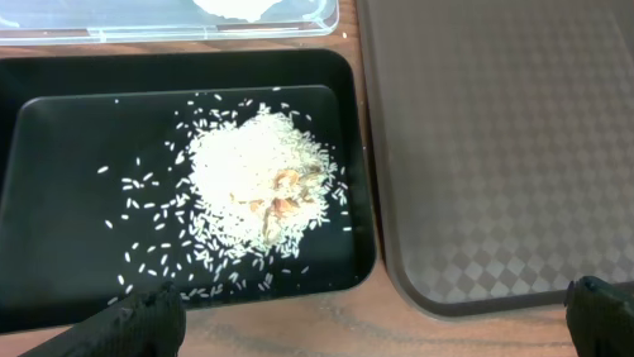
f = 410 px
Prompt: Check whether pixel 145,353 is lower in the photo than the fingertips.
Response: yes

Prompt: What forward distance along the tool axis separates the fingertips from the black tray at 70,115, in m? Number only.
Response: 0.229

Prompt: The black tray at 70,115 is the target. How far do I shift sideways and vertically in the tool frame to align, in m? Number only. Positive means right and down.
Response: (-0.237, 0.041)

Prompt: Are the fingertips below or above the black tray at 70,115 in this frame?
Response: below

